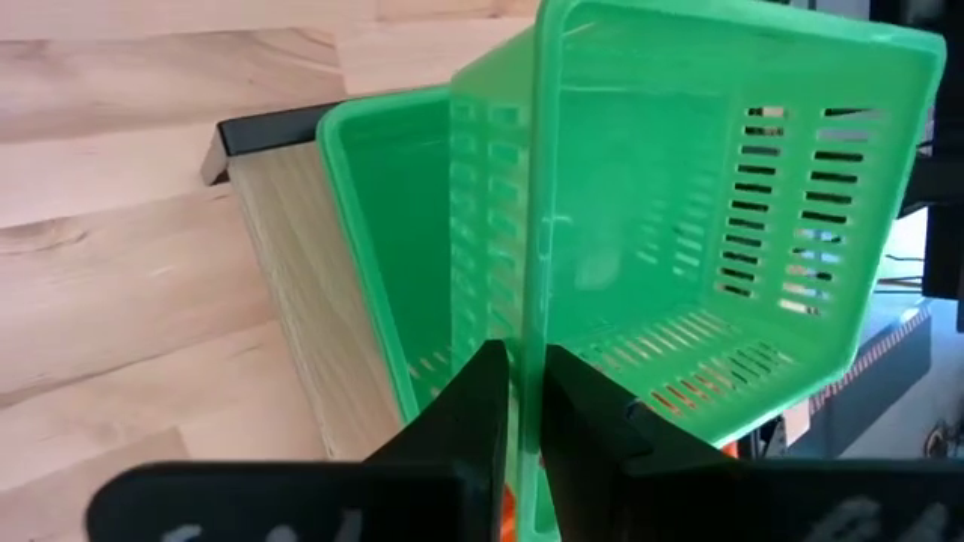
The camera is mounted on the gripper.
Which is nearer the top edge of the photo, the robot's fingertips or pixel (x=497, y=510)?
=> the robot's fingertips
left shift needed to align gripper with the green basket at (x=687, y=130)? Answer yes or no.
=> no
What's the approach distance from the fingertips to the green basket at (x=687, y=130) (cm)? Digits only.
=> 12.2
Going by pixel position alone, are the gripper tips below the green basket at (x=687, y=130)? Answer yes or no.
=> yes
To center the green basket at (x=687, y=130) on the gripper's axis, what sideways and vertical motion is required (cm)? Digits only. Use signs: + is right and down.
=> 8.0, -4.0
